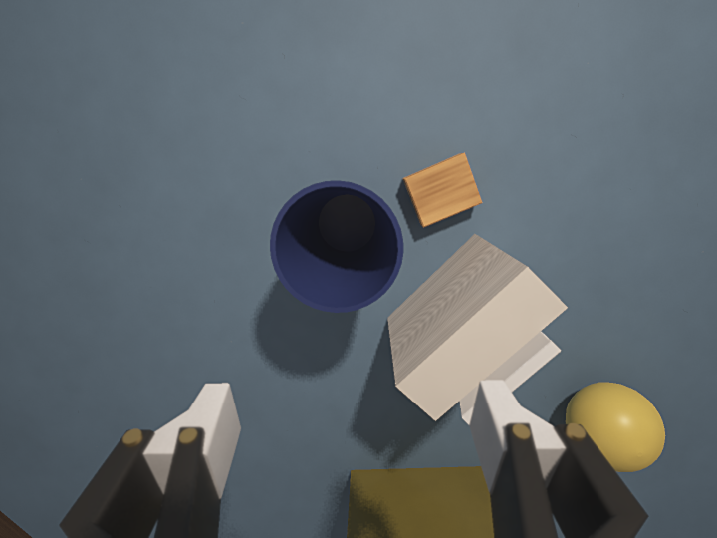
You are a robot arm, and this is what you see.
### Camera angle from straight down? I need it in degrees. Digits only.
14

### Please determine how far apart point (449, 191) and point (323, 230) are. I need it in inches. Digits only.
4.0

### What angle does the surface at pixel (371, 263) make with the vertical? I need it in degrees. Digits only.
6

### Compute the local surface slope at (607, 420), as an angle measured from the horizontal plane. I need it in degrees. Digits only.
51

